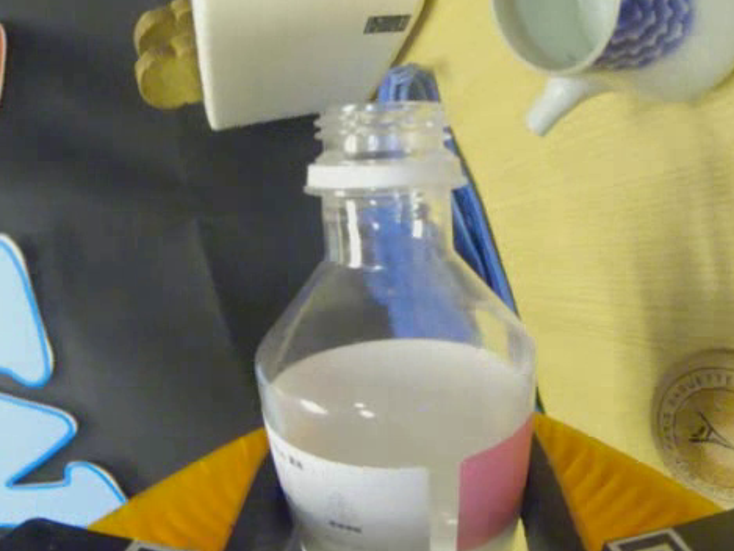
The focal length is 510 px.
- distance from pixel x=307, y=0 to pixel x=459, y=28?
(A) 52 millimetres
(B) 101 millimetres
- (B)
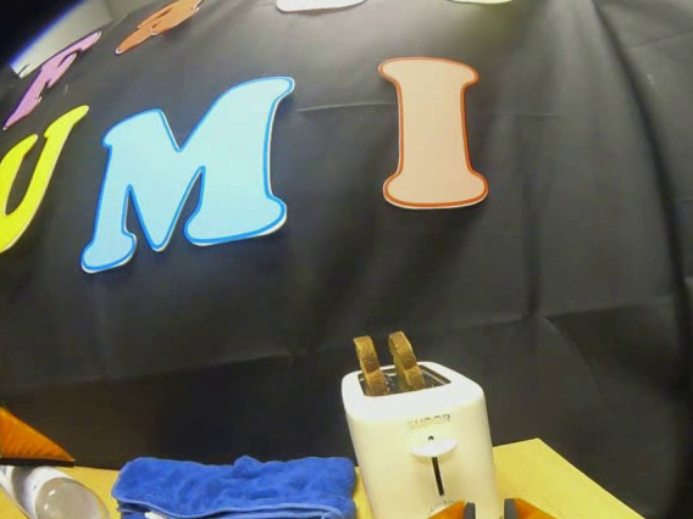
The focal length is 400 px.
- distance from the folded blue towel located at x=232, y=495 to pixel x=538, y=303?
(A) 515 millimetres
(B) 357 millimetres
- (A)
